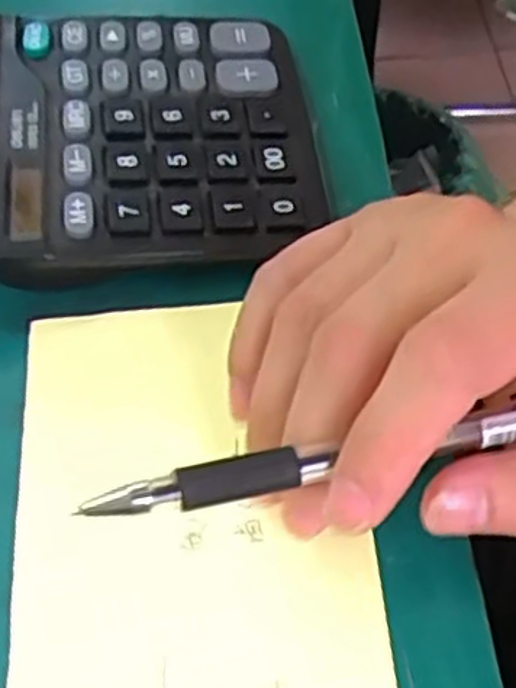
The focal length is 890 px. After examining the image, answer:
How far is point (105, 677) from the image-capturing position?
233 mm

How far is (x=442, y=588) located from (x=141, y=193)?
0.154 metres

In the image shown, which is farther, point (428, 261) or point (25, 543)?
point (25, 543)

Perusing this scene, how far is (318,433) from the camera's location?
0.220 metres

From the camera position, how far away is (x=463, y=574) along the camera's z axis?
0.239 meters

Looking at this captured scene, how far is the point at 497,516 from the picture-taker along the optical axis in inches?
8.58

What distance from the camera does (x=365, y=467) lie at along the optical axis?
0.666ft

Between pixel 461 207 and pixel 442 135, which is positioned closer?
pixel 461 207

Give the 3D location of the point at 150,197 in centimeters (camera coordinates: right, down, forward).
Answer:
(-3.6, -4.8, 29.3)

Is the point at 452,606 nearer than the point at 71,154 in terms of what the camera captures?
Yes

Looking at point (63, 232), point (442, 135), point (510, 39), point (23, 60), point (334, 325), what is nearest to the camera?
point (334, 325)

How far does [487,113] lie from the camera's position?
1.372m

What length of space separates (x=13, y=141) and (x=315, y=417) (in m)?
0.152

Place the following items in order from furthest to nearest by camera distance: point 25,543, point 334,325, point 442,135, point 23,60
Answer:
point 442,135, point 23,60, point 25,543, point 334,325

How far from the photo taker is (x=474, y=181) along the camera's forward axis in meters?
0.927

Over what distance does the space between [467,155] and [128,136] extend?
706 millimetres

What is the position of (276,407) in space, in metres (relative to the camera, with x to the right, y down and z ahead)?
(0.005, 0.017, 0.234)

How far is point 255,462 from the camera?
21.3cm

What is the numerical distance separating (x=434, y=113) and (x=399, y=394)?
90.4 cm

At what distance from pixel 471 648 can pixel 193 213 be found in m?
0.156

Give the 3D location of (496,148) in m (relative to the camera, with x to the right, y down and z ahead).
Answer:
(0.356, -0.293, 1.341)

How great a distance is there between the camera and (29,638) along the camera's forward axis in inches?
9.41

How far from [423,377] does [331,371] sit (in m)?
0.027
